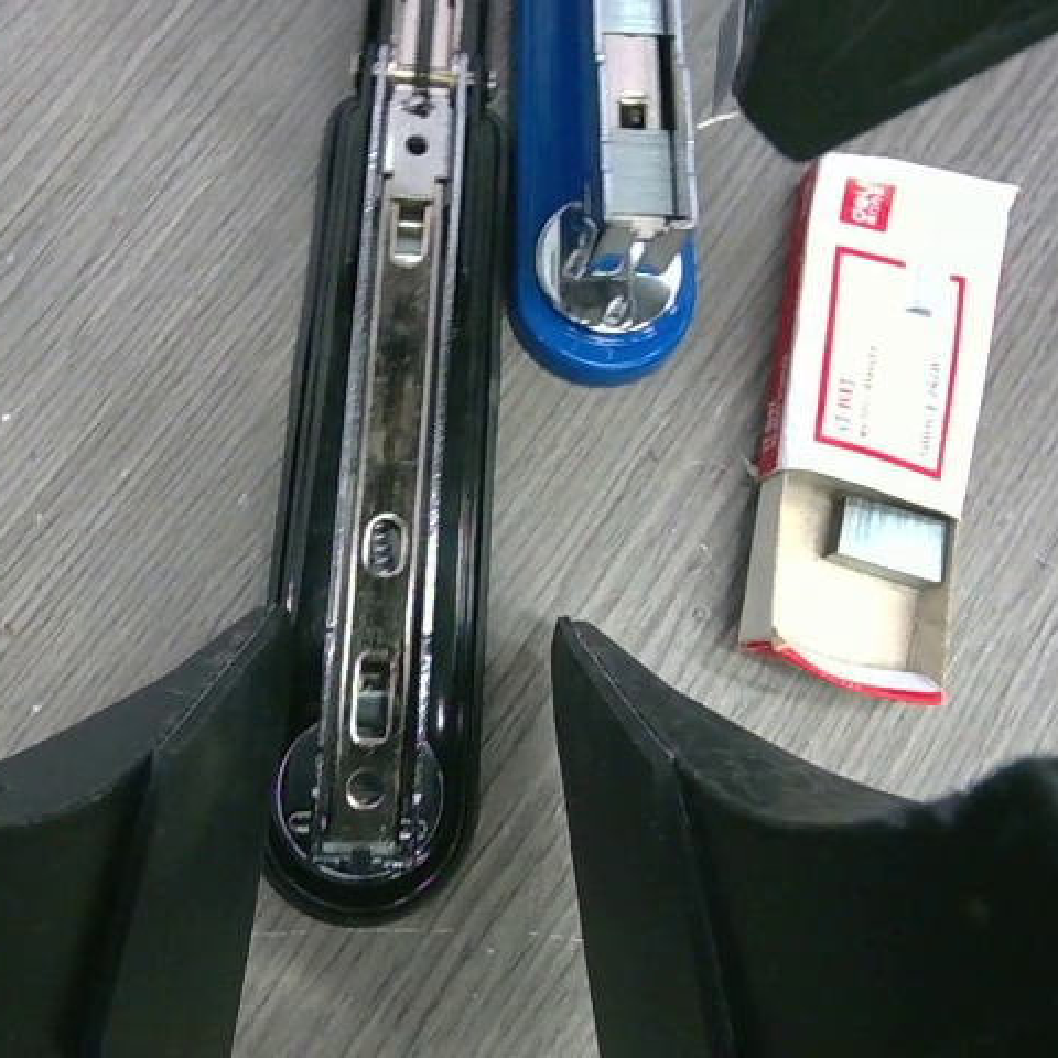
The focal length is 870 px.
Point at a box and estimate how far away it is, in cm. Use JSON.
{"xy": [898, 241], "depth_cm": 16.8}
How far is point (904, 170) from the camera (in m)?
0.169
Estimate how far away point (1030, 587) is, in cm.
16.9
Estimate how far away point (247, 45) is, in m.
0.182
